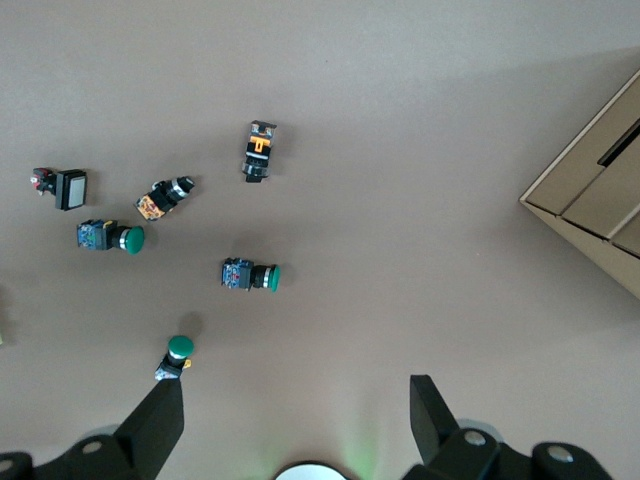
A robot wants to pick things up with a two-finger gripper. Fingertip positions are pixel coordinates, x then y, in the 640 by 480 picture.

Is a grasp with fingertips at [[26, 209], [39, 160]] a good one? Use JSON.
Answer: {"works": false, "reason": "slips"}

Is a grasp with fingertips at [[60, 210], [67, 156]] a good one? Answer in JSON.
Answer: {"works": true}

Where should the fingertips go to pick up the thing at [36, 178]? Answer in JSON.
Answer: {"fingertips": [[46, 158], [77, 215]]}

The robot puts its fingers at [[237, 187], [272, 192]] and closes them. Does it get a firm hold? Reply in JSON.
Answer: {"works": false, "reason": "misses"}

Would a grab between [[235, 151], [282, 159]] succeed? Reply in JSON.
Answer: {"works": true}

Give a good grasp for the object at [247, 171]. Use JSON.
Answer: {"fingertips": [[241, 150], [279, 157]]}

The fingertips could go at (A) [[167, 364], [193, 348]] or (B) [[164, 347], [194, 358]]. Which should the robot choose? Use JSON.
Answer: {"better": "B", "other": "too_narrow"}

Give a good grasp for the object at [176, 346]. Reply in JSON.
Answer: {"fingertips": [[162, 347], [197, 360]]}

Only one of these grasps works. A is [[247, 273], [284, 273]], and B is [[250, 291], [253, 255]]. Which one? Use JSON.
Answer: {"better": "B", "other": "finger_hits_object"}

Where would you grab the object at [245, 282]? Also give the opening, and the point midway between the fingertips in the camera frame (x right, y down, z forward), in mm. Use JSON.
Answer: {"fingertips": [[248, 298], [250, 247]], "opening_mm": 82, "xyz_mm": [-105, 46, 558]}

